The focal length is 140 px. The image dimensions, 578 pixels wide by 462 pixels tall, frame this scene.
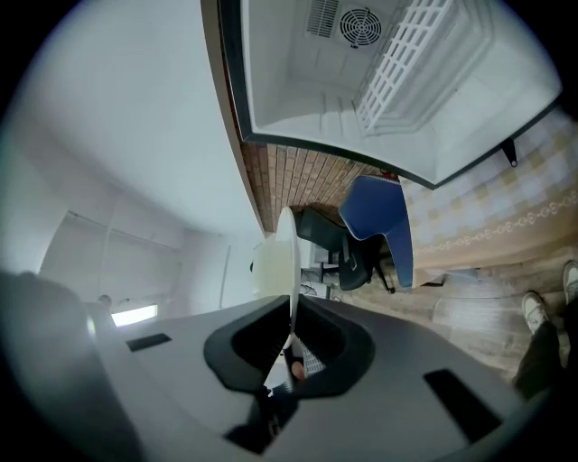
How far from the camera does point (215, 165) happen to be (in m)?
0.67

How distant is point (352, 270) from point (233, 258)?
216.6 cm

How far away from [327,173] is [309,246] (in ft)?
3.50

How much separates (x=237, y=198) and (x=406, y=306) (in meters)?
1.76

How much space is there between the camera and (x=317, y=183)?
96.8cm

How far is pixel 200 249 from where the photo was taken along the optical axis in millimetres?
2440

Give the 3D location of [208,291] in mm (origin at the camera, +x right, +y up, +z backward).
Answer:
(-1606, -1197, -2278)

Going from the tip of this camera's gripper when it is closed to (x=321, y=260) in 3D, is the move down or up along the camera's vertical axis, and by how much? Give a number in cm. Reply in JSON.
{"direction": "down", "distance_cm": 34.9}

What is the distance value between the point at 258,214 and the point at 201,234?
175.0 centimetres

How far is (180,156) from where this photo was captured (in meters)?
0.57

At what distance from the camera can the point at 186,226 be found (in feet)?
7.68

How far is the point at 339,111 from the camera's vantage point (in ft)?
0.72

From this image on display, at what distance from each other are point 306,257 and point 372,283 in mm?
889

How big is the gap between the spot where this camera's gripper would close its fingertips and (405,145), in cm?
37.2

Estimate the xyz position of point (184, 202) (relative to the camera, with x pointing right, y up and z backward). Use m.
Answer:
(-1.111, 0.277, -1.204)

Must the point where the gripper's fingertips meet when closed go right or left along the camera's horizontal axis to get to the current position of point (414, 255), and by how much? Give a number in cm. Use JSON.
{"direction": "right", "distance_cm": 37.0}

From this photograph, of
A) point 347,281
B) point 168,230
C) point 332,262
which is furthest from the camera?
point 168,230

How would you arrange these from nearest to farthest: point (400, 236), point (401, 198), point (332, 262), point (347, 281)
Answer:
point (401, 198), point (400, 236), point (347, 281), point (332, 262)

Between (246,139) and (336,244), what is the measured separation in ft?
4.43

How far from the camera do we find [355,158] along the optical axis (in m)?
0.22

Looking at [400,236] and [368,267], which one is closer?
[400,236]

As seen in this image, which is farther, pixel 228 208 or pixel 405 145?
pixel 228 208

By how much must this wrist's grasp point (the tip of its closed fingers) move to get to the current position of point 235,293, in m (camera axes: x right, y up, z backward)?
(-1.058, -1.173, -2.245)

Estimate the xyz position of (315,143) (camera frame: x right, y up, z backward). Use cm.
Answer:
(4.0, 14.2, -20.5)

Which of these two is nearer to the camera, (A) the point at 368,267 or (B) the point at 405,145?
(B) the point at 405,145

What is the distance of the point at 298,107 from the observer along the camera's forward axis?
206 mm

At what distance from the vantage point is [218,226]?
2040 mm
